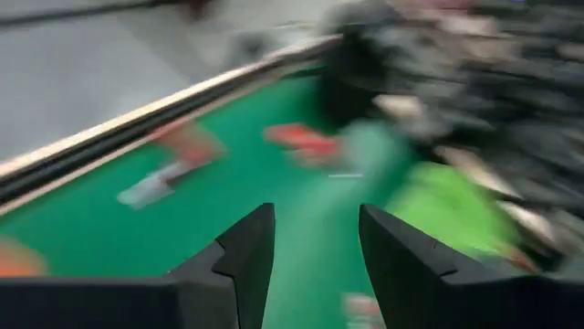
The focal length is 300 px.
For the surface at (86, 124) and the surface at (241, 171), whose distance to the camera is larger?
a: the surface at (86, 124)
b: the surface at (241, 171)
a
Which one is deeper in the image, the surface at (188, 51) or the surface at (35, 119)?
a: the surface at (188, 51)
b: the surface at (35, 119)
a
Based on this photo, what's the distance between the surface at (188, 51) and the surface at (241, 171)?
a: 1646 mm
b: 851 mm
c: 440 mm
a
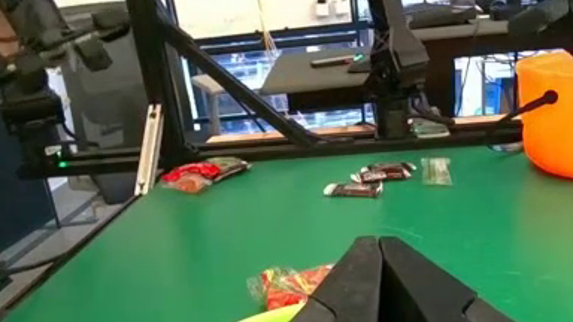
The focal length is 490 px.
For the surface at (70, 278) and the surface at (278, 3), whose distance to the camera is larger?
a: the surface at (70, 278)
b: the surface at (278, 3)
b
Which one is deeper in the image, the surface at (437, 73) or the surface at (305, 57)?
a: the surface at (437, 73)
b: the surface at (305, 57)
b
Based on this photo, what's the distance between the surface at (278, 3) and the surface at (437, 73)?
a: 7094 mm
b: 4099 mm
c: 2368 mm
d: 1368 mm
c
